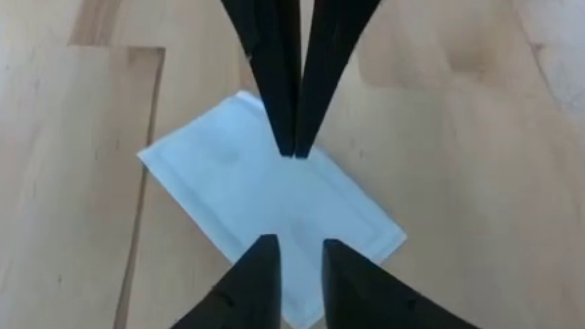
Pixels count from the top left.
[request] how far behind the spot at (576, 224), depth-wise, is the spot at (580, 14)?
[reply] 0.075m.
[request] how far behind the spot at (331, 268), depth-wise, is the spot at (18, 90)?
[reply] 0.077m.
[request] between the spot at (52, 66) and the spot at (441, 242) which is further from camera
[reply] The spot at (52, 66).
